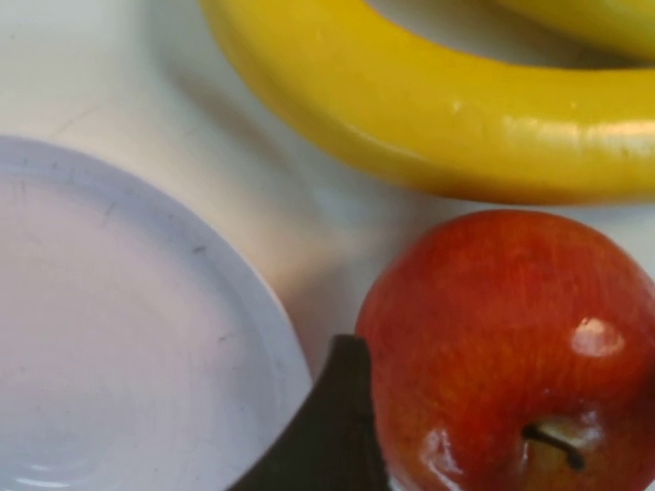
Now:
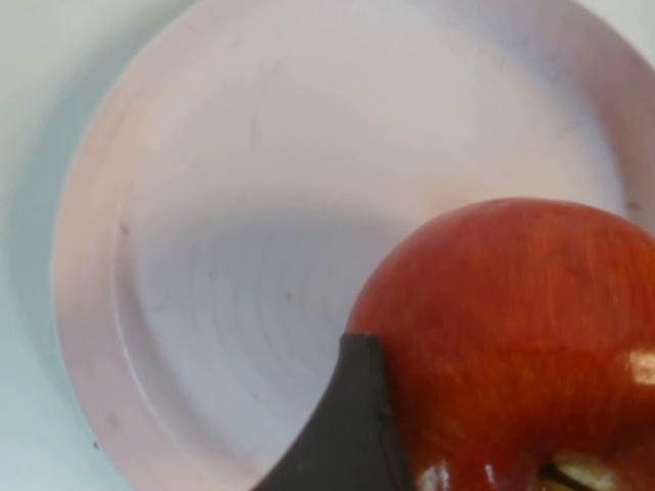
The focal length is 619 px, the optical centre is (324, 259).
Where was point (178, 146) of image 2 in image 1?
out of view
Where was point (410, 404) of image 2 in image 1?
moved
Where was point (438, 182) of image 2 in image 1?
[43, 299]
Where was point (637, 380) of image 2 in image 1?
moved
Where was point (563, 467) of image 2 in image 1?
moved
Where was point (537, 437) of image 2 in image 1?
moved
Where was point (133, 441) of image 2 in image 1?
out of view
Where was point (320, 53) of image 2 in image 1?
out of view
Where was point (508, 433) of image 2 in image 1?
moved
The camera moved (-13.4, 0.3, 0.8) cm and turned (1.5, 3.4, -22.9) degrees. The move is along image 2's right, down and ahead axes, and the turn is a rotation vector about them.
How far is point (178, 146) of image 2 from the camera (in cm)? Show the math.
In image 1: out of view, so can't triangulate
Estimated depth ≈ 18.8 cm
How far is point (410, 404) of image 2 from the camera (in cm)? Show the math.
In image 1: it moved, so can't triangulate
Estimated depth ≈ 10.0 cm
